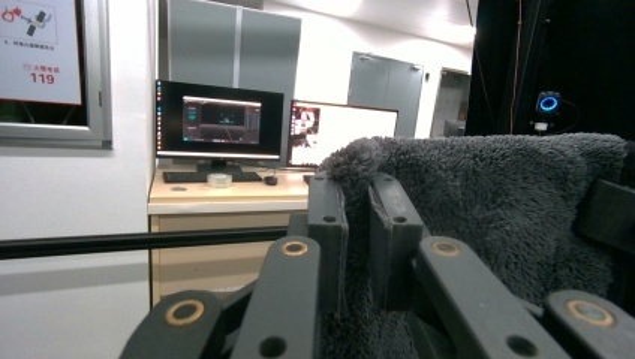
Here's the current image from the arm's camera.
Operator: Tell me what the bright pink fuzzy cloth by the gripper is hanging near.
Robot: The fuzzy cloth is dark grey, not pink.
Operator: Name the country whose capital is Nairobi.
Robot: Kenya
Operator: Judging by depth only, is the surface at <367, 320> nearer to the viewer than the surface at <30, 183>?
Robot: yes
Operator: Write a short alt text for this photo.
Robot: A robot gripper holds a fuzzy cloth in a room with two monitors on a desk behind it.
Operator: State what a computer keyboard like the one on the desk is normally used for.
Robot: It is used for typing text and commands into a computer.
Operator: In this picture, how far from the camera is the towel seen at <487, 217> (meters)? No need to be exact.
Robot: ~0.13m
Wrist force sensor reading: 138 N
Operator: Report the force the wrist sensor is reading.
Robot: The wrist force sensor reads 138 N.
